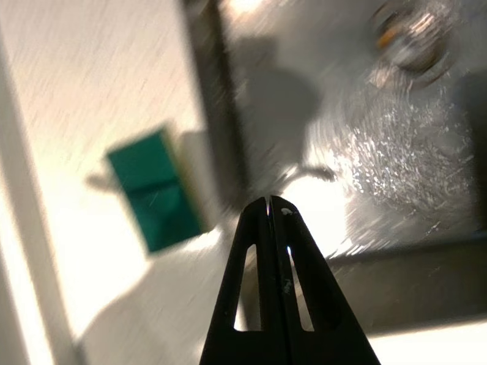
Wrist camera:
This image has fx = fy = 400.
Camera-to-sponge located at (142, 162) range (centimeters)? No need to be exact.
Looks like 33 cm.
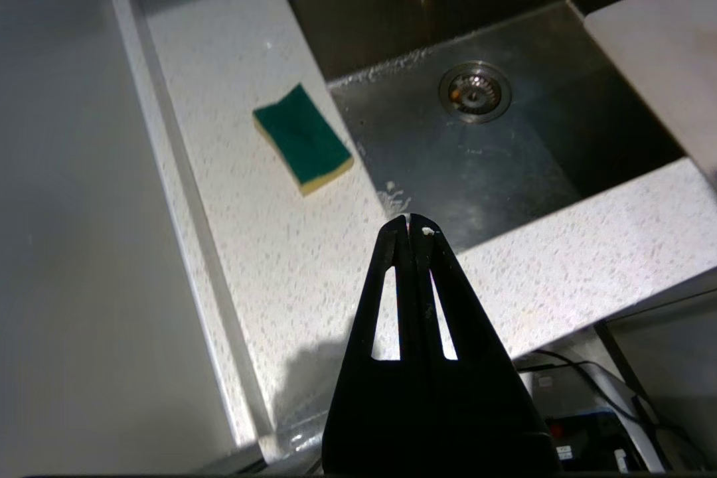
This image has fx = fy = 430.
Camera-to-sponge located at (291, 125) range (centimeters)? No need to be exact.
Looks like 42 cm.
